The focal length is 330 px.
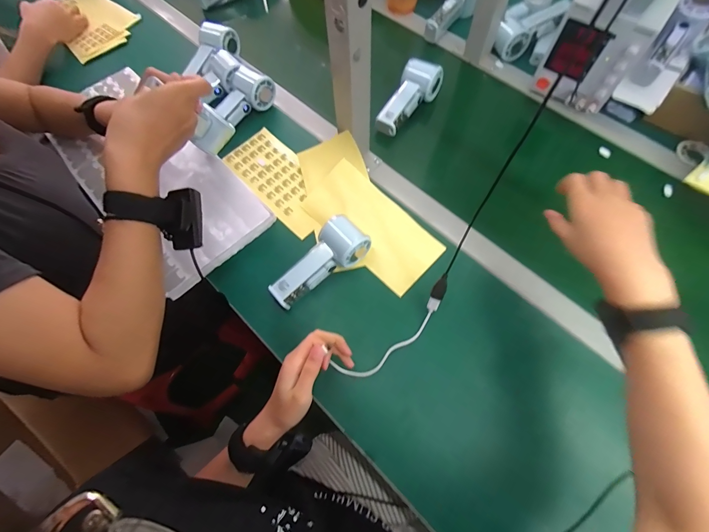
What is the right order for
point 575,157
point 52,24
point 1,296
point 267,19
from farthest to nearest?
point 267,19
point 52,24
point 575,157
point 1,296

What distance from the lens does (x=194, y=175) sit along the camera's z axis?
559 millimetres

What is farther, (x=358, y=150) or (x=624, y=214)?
(x=358, y=150)

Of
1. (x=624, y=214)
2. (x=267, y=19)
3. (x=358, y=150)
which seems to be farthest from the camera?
(x=267, y=19)

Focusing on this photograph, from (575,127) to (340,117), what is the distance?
17.85 inches

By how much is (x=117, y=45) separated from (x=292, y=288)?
0.734 m

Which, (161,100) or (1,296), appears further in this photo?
(161,100)

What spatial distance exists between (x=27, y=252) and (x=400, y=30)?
0.962 meters

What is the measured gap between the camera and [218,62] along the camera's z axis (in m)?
0.621

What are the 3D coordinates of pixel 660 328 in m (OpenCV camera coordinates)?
(0.267, 0.054, 0.291)

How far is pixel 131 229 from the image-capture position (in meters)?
0.328

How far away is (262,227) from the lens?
0.520m

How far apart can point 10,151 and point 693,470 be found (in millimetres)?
749

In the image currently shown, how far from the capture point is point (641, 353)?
0.293m

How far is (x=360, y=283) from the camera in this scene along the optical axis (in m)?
0.489

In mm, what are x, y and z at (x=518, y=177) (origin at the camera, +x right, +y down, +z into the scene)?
(361, -195, 734)

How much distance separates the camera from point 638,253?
309 mm

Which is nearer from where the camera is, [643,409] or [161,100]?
[643,409]

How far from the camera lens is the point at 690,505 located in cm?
25.0

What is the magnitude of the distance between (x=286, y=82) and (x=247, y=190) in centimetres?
61.2

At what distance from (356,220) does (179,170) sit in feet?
1.010

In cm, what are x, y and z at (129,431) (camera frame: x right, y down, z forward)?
(-65.3, 48.0, 96.9)

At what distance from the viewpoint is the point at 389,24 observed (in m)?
0.903
